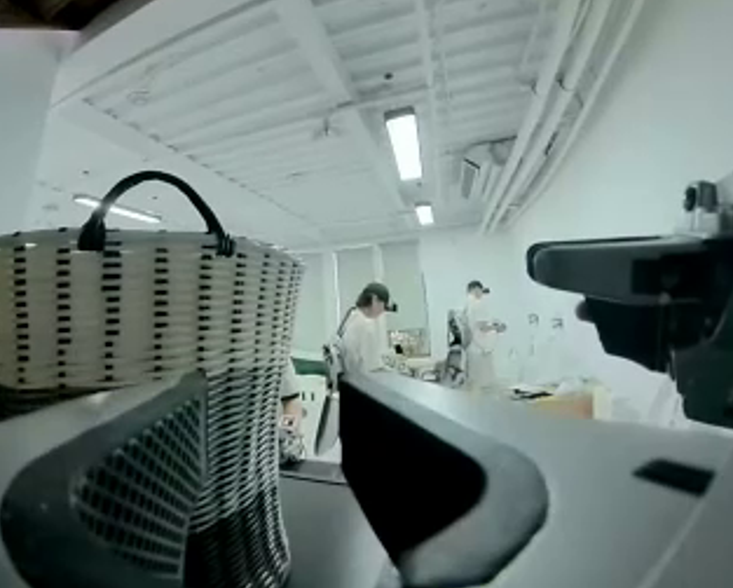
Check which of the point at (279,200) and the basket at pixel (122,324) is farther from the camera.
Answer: That would be the point at (279,200).
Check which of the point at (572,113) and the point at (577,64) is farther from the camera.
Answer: That would be the point at (572,113).
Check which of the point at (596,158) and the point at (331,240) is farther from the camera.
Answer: That would be the point at (331,240).
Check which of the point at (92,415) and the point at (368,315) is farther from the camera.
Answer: That would be the point at (368,315).
